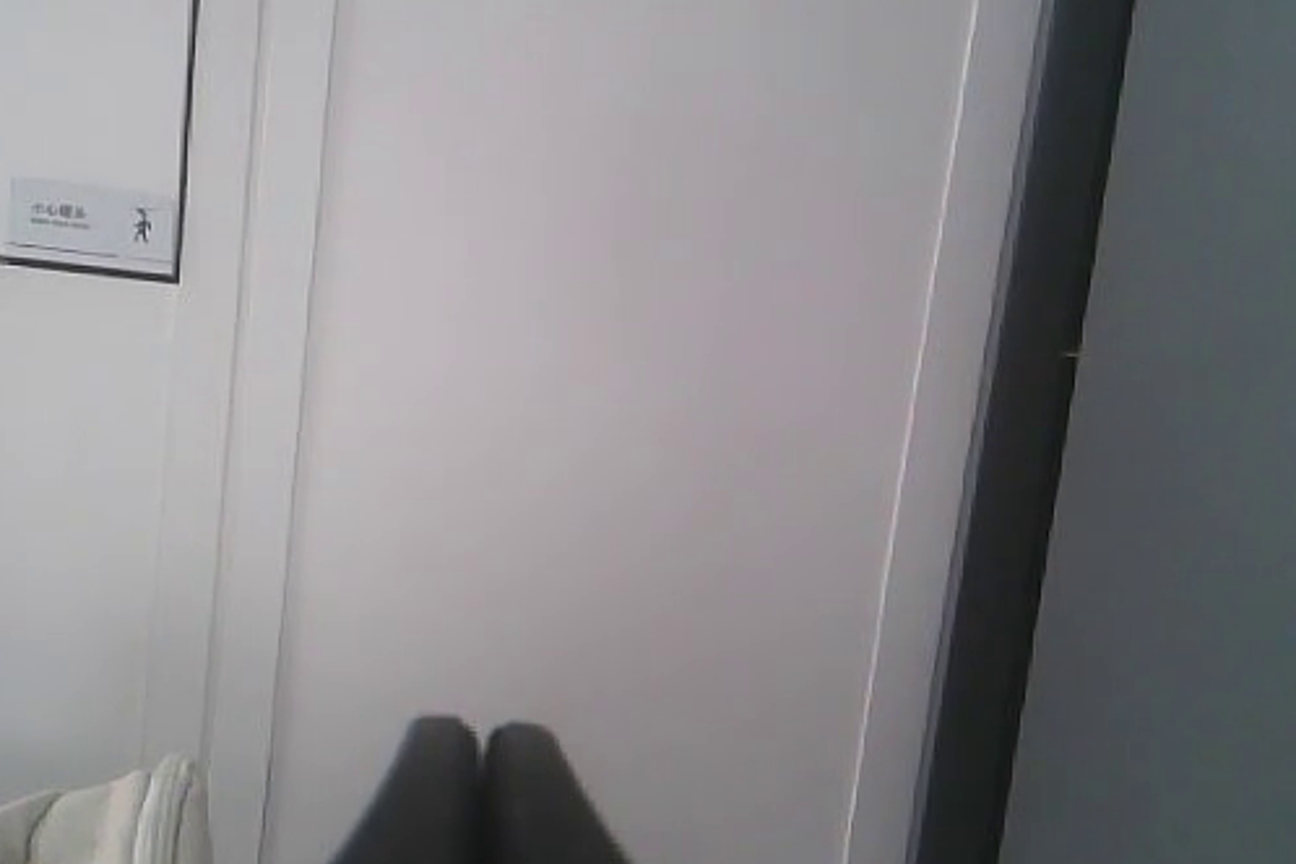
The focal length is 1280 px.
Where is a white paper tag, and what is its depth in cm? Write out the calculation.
Position in the image: (81, 225)
Opposite edges: (10, 216), (176, 234)
Size in pixels = √((176 − 10)² + (234 − 216)²) = 167 px
Actual size ≈ 14.7 cm
Distance from the camera = focal length × actual size / size in pixels = 1280 × 14.7 / 167 = 112.7 cm
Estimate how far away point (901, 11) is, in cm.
104.2
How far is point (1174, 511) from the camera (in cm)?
81.9
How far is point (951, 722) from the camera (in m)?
1.058
